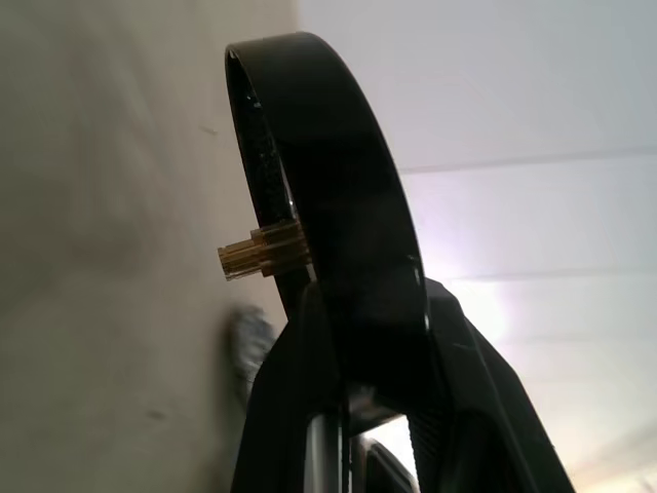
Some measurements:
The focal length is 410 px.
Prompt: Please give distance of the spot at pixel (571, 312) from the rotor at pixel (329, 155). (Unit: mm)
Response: approx. 879 millimeters

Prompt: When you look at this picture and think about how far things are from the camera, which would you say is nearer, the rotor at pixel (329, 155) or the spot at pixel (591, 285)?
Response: the rotor at pixel (329, 155)

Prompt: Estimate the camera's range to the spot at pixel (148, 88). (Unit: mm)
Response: approx. 141 millimeters

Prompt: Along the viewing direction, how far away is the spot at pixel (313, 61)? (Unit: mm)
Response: approx. 71 millimeters

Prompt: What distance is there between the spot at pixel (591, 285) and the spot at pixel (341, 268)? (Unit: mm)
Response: approx. 862 millimeters

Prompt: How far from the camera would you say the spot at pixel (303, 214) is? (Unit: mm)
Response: approx. 61 millimeters

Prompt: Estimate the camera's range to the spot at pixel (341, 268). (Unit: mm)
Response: approx. 61 millimeters

